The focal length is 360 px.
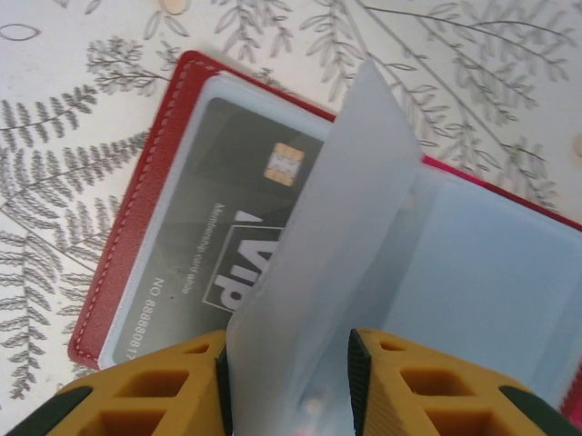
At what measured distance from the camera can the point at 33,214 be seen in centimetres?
11.5

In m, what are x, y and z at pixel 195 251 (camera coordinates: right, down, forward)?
(-0.030, 0.010, 0.109)

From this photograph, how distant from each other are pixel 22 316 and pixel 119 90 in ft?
0.266

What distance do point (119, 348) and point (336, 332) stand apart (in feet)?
0.229

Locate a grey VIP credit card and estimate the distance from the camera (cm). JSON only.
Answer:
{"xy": [218, 227], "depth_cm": 10.9}

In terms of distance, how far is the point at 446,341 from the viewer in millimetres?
112

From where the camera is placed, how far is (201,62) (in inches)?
4.22

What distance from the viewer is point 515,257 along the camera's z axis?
0.364 feet

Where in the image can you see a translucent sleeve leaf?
(336, 236)

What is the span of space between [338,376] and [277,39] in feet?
0.356

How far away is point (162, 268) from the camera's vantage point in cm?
11.0

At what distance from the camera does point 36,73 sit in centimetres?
11.3

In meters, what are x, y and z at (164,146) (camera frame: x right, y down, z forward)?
(-0.039, -0.021, 0.109)

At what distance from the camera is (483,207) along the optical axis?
0.361 feet

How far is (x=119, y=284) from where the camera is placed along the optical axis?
0.112m

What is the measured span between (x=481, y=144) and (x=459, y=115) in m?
0.012
